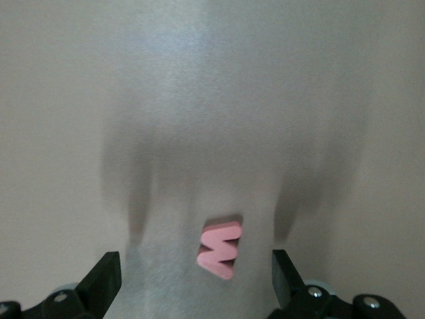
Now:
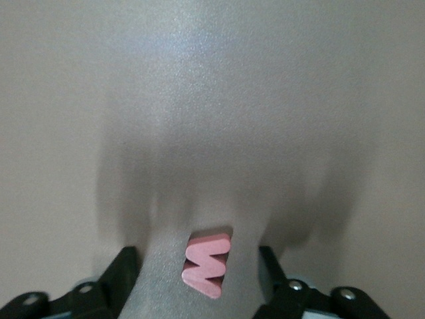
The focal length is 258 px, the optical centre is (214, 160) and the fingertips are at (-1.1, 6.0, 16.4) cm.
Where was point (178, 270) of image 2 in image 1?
[194, 254]
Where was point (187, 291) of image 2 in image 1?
[201, 273]
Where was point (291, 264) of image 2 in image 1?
[295, 249]
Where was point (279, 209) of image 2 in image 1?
[285, 199]
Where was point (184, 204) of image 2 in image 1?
[198, 195]
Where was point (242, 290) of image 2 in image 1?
[251, 272]
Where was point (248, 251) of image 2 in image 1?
[257, 237]
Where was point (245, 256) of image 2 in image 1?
[254, 241]
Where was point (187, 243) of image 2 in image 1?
[202, 230]
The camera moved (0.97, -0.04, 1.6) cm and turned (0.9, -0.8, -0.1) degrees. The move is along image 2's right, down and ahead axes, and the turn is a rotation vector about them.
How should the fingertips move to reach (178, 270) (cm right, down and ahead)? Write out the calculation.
Same point in image 1: (194, 254)
Lens distortion: small
With the camera's turn undone = (194, 254) rotated by (-0.9, 0.8, 0.1) degrees = (197, 258)
Shift in x = 197 − 178 = 19 px
Pixels from centre = 197 − 214 = -17 px
Depth = (focal length × move right − pixels from centre × move ahead) / shift = (258 × 0.97 − (-17) × 1.6) / 19 = (250.26 − (-27.2)) / 19 = 277.46 / 19 = 14.6 cm
Right of the camera = (x − centre x) × depth / focal length = (178 − 214) × 14.6 / 258 = -2.0 cm
Down from the camera = (y − centre y) × depth / focal length = (270 − 160) × 14.6 / 258 = 6.2 cm
Offset = (right, down, depth) − fingertips = (-2.0, 6.2, 14.6) − (-1.1, 6.0, 16.4) = (-0.9, 0.2, -1.8) cm
Between the fingers? yes
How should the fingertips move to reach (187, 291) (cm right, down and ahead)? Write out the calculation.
Same point in image 1: (201, 273)
Lens distortion: small
With the camera's turn undone = (201, 273) rotated by (-0.9, 0.8, 0.1) degrees = (204, 278)
Shift in x = 204 − 187 = 17 px
Pixels from centre = 204 − 214 = -10 px
Depth = (focal length × move right − pixels from centre × move ahead) / shift = (258 × 0.97 − (-10) × 1.6) / 17 = (250.26 − (-16)) / 17 = 266.26 / 17 = 15.7 cm
Right of the camera = (x − centre x) × depth / focal length = (187 − 214) × 15.7 / 258 = -1.6 cm
Down from the camera = (y − centre y) × depth / focal length = (291 − 160) × 15.7 / 258 = 8.0 cm
Offset = (right, down, depth) − fingertips = (-1.6, 8.0, 15.7) − (-1.1, 6.0, 16.4) = (-0.5, 2.0, -0.7) cm
Between the fingers? no
